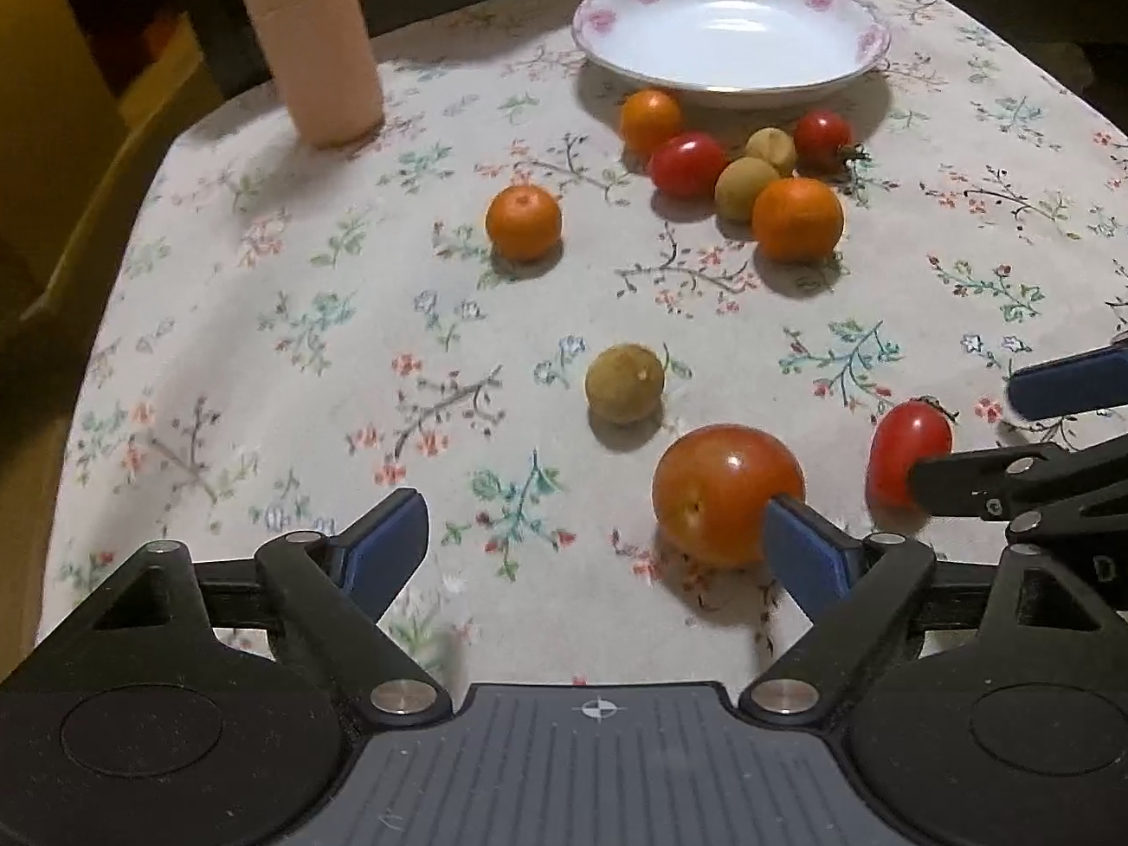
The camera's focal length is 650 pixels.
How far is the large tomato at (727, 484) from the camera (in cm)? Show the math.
Actual size ~ 3.9 cm
Edges: (680, 553), (764, 432)
Size in the image = sqrt((764 - 680)**2 + (553 - 432)**2) = 147 px
Distance = focal length * actual size / size in the image = 650 * 3.9 / 147 = 17.2 cm
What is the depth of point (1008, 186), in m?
0.271
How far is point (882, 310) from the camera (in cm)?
23.7
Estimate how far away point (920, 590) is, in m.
0.083
